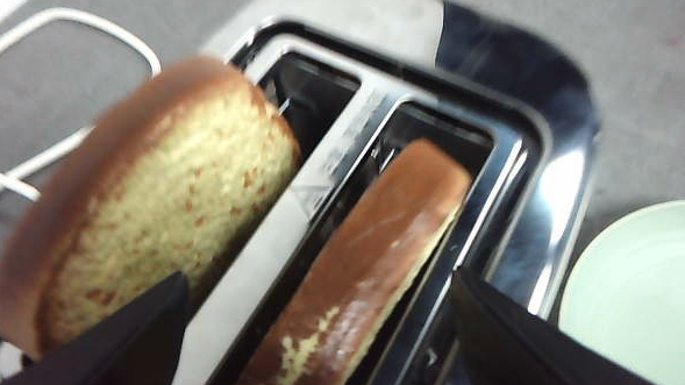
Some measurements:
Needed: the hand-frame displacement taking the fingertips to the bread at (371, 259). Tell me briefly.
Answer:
The bread at (371, 259) is 1.0 cm to the right, 0.8 cm up and 0.2 cm back.
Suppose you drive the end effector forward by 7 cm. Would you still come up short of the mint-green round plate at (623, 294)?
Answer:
Yes
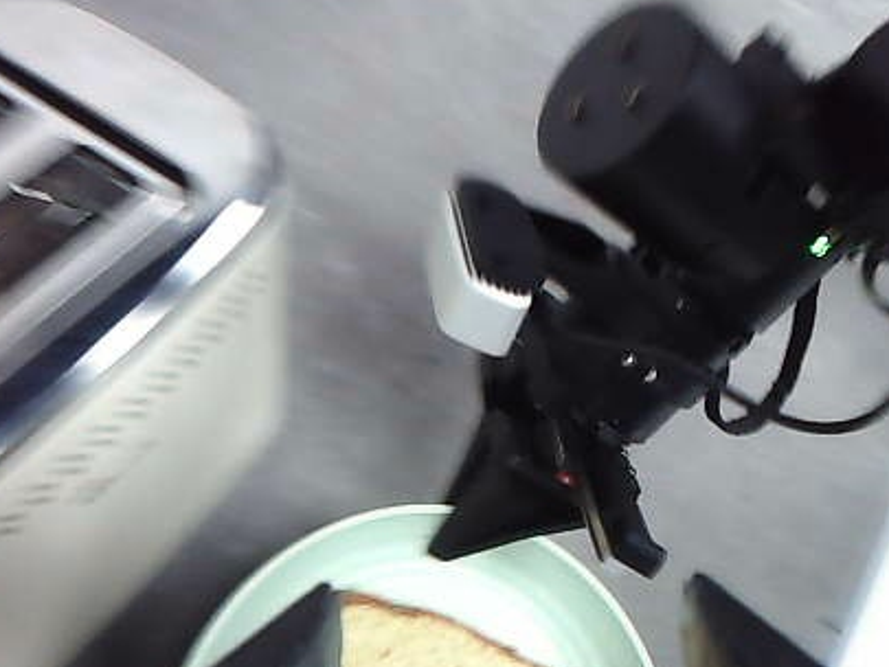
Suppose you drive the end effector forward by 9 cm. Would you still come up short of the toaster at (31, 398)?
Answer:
Yes
